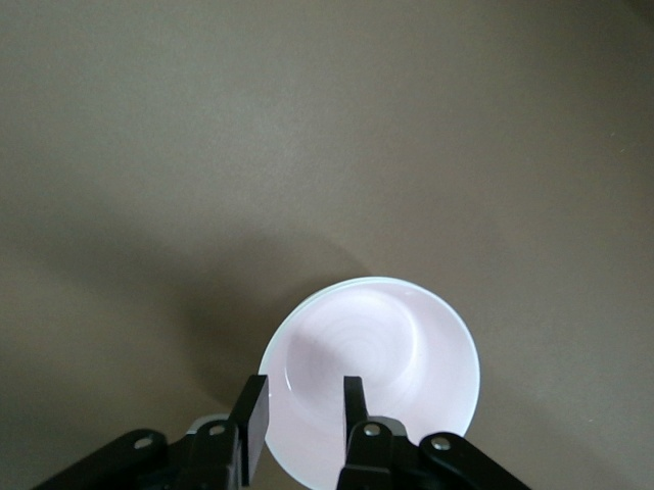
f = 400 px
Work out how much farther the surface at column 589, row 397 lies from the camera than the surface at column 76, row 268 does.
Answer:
About 7.7 cm.
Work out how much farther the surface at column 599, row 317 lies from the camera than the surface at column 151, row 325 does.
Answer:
About 5.9 cm.
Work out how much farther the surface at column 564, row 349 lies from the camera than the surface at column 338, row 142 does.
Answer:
About 4.9 cm.
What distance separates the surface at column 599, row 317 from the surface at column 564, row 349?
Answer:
About 3.5 cm.
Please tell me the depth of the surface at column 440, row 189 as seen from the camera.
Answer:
About 25.2 cm.
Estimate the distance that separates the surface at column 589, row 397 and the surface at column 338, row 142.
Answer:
About 26.4 cm.
